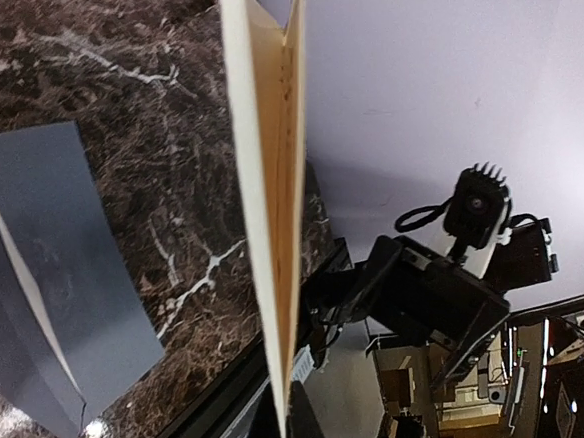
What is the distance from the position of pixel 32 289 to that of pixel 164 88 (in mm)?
262

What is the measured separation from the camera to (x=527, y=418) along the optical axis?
3.778 meters

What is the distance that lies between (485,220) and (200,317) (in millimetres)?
277

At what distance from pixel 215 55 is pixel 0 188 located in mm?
380

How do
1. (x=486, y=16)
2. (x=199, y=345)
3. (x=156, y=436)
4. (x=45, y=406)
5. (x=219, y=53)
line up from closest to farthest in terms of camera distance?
1. (x=45, y=406)
2. (x=156, y=436)
3. (x=199, y=345)
4. (x=219, y=53)
5. (x=486, y=16)

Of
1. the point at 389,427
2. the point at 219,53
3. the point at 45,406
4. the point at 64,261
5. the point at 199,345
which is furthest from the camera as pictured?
the point at 389,427

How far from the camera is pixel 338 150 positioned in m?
0.784

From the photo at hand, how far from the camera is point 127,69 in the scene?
30.3 centimetres

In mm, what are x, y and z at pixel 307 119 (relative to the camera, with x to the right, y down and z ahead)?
(38, -235, 791)

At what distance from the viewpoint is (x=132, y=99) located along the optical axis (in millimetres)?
306

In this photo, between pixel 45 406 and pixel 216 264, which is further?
pixel 216 264

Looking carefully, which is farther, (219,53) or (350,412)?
(350,412)

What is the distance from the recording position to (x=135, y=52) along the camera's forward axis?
1.036 feet

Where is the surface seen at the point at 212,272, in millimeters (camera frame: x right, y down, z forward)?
(-87, 59, 369)

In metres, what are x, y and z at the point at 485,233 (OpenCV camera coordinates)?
(0.132, 0.010, 0.209)

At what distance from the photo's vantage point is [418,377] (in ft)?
12.576

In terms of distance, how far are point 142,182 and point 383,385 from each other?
12.490ft

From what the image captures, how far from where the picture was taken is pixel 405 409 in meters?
3.285

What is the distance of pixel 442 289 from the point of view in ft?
0.753

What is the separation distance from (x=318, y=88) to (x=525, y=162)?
1.667 ft

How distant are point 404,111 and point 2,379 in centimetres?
79.2

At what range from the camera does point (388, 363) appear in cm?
358.3

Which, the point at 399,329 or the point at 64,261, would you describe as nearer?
the point at 64,261
